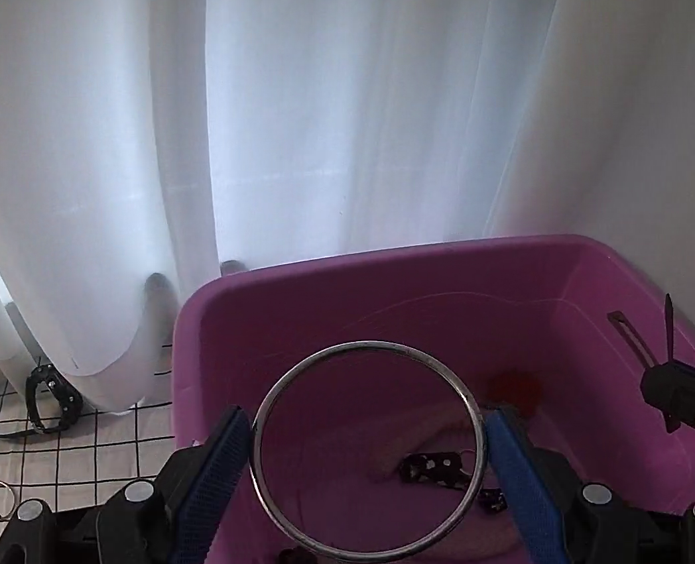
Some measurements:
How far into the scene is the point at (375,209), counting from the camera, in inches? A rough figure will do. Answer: 12 inches
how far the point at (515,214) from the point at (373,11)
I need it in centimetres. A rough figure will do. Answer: 20 centimetres
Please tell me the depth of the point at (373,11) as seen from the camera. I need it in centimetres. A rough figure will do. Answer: 23 centimetres
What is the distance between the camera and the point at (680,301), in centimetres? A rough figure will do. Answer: 26 centimetres
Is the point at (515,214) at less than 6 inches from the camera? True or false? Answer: false
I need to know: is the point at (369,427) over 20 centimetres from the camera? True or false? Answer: true
